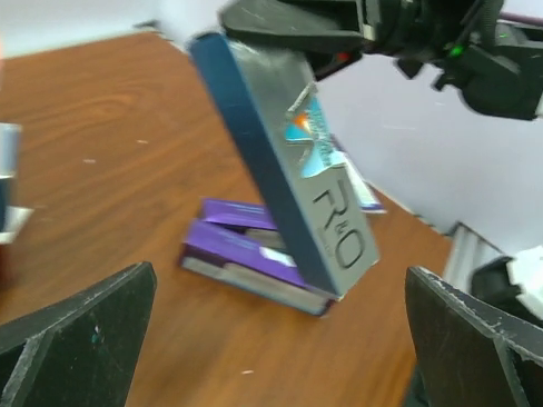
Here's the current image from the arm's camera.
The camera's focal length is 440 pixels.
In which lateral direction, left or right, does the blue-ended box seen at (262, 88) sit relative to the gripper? Left, judging by the image.
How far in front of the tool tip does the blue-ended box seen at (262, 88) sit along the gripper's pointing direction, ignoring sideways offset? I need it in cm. Something like 12.8 cm.
